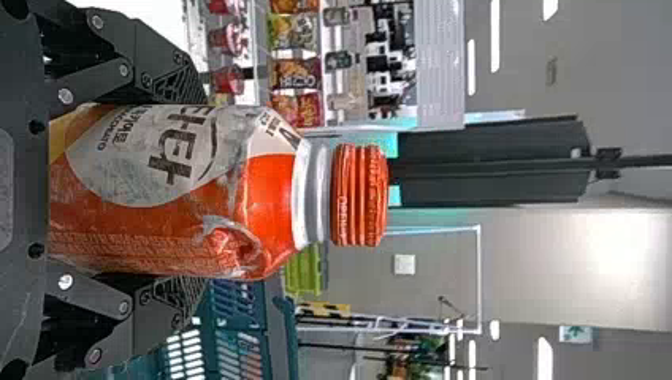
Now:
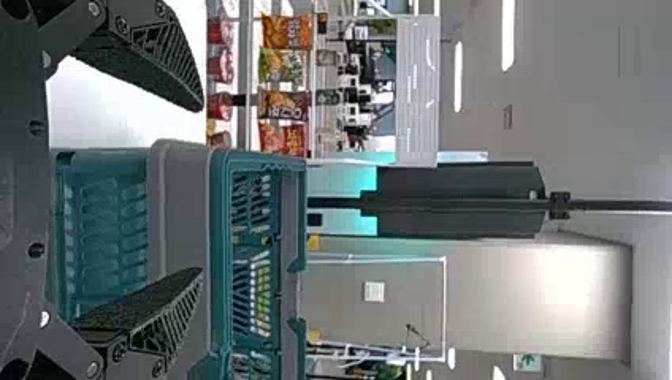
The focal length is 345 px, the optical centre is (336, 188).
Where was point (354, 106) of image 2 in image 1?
[384, 75]
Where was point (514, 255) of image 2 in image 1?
[556, 221]
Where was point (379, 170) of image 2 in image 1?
[400, 135]
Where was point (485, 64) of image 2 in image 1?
[524, 14]
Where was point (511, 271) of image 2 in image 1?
[553, 239]
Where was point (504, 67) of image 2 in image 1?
[546, 15]
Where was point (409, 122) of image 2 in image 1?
[431, 82]
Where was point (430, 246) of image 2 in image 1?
[461, 214]
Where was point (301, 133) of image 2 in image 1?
[316, 101]
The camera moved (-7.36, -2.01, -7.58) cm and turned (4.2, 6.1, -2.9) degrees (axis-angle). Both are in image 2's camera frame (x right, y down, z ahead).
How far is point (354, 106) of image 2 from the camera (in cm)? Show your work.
Same point in image 1: (384, 75)
Lens distortion: small
With the camera's turn undone = (384, 75) rotated by (-4.2, -6.1, 2.9) degrees = (351, 105)
Shift in x = 351 − 354 = -3 px, too small to triangulate
Depth ≈ 538.2 cm
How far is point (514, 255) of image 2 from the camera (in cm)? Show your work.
Same point in image 1: (556, 221)
Lens distortion: small
With the camera's turn undone = (556, 221) rotated by (-4.2, -6.1, 2.9) degrees = (507, 254)
Shift in x = 507 − 514 = -7 px, too small to triangulate
Depth ≈ 209.3 cm
